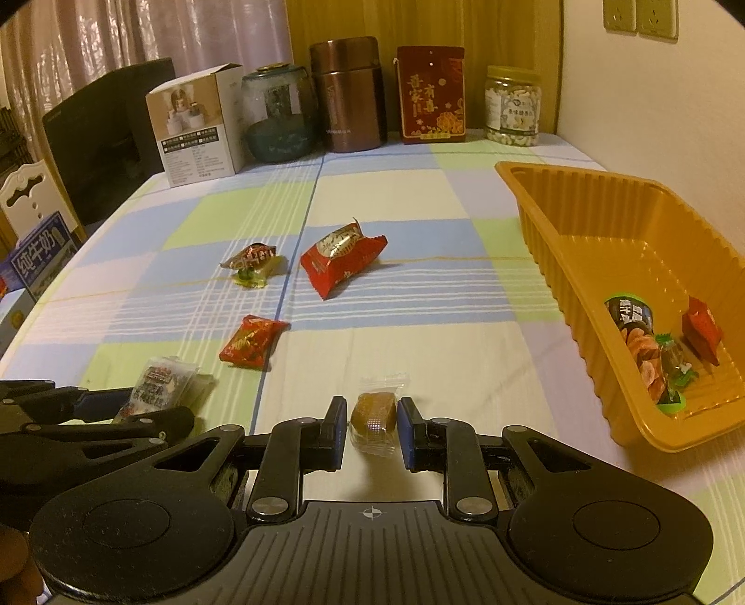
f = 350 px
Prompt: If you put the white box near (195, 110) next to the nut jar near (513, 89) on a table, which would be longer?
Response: white box

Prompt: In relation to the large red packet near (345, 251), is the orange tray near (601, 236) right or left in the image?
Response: right

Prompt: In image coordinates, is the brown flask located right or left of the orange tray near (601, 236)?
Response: left

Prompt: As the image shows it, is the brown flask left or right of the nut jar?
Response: left

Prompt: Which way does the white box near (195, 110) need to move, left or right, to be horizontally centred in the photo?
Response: right

